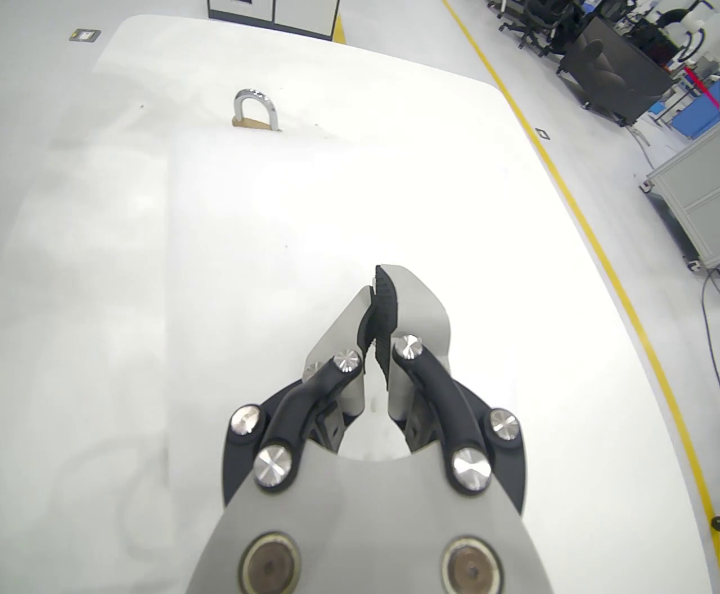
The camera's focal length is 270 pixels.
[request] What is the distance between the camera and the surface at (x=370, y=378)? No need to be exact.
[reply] approximately 20cm
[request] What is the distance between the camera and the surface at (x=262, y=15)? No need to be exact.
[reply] approximately 155cm
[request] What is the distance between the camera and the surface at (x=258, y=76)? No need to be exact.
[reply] approximately 33cm
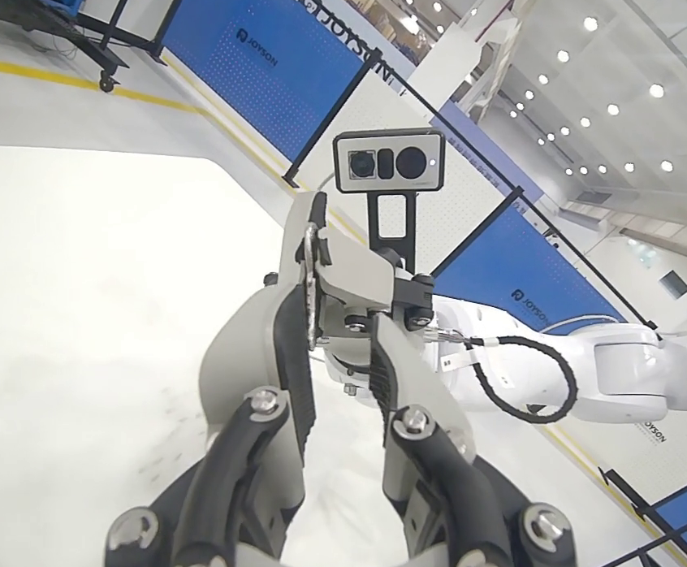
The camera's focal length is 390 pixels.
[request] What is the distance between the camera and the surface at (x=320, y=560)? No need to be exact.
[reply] approximately 28cm
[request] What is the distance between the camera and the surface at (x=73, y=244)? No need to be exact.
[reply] approximately 35cm
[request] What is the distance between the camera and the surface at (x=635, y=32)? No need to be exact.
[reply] approximately 412cm
